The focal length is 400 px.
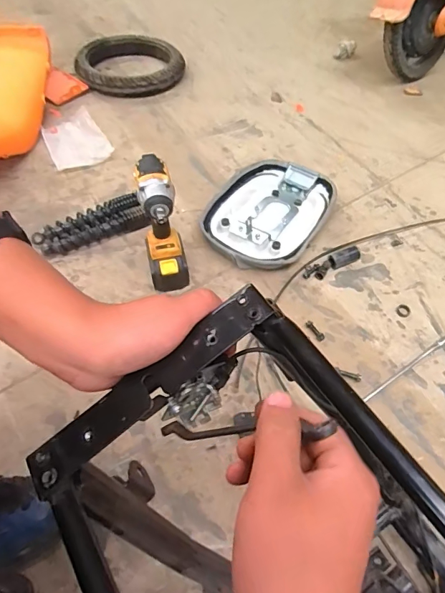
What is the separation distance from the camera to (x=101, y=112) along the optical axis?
132.8 cm

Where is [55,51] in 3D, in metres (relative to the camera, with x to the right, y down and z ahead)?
(-0.602, -0.907, 1.558)

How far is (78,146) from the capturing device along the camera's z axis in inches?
47.42

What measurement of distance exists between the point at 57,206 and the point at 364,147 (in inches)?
36.00

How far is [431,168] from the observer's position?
3.781ft

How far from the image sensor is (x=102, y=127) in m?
1.284

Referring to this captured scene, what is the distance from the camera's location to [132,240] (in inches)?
39.64

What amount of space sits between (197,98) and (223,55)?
306 mm

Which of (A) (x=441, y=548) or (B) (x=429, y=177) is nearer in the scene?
(A) (x=441, y=548)

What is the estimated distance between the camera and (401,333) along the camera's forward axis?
0.812m

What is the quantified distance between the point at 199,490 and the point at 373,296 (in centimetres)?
53.9

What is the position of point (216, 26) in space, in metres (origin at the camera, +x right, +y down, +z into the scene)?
(-0.012, -1.143, 1.693)

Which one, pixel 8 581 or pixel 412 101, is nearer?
pixel 8 581

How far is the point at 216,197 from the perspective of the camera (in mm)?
1017

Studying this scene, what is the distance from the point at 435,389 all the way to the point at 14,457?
752 millimetres

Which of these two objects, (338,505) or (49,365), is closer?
(338,505)

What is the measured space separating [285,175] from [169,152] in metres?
0.366

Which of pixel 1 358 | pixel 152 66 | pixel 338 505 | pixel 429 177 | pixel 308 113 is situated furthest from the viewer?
pixel 152 66

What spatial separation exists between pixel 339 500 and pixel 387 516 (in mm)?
383

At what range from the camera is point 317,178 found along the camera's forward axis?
1062mm

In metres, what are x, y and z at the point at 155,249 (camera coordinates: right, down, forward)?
(-0.131, -0.098, 0.844)

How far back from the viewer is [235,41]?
161.5 cm

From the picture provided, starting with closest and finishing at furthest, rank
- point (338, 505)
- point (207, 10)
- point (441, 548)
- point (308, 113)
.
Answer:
1. point (338, 505)
2. point (441, 548)
3. point (308, 113)
4. point (207, 10)
